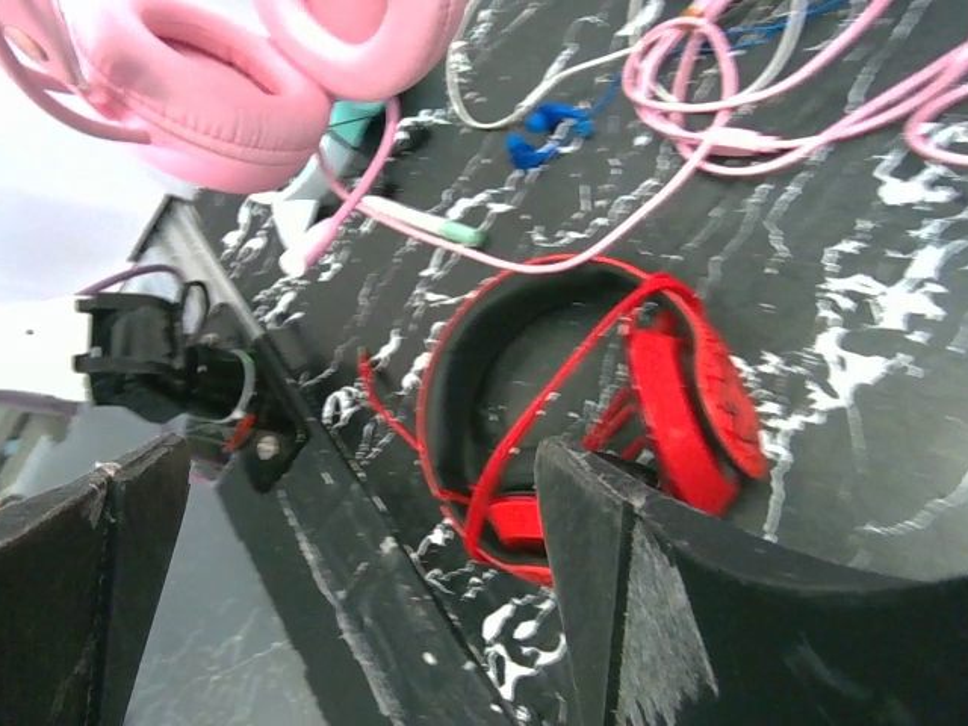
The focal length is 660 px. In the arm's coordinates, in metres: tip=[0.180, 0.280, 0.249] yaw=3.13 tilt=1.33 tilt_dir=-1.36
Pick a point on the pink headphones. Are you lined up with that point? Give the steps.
Pink headphones: at (215, 94)
Going straight down, the gripper lands at: (698, 534)
Error right in the image ≈ -0.070 m
Error up in the image ≈ 0.144 m
Image right, in the arm's axes = (cos(yaw), sin(yaw)) = (cos(3.13), sin(3.13)) = (-1.000, 0.012)
Image up, in the arm's axes = (-sin(yaw), cos(yaw)) = (-0.012, -1.000)
Move = error right × image right + error up × image up = -0.070 × (-1.000, 0.012) + 0.144 × (-0.012, -1.000) = (0.068, -0.145) m
New position = tip + move = (0.180, 0.280) + (0.068, -0.145) = (0.248, 0.135) m
Distance to move = √(0.068² + (-0.145)²) = 0.160 m
Lined up (within 0.02 m)? 0.160 ≥ 0.02, so no
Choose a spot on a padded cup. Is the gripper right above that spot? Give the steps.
Padded cup: at (366, 46)
Going straight down, the gripper lands at: (698, 534)
Error right in the image ≈ -0.032 m
Error up in the image ≈ 0.174 m
Image right, in the arm's axes = (cos(yaw), sin(yaw)) = (cos(3.13), sin(3.13)) = (-1.000, 0.012)
Image up, in the arm's axes = (-sin(yaw), cos(yaw)) = (-0.012, -1.000)
Move = error right × image right + error up × image up = -0.032 × (-1.000, 0.012) + 0.174 × (-0.012, -1.000) = (0.030, -0.174) m
New position = tip + move = (0.180, 0.280) + (0.030, -0.174) = (0.210, 0.106) m
Distance to move = √(0.030² + (-0.174)²) = 0.177 m
Lined up (within 0.02 m)? 0.177 ≥ 0.02, so no
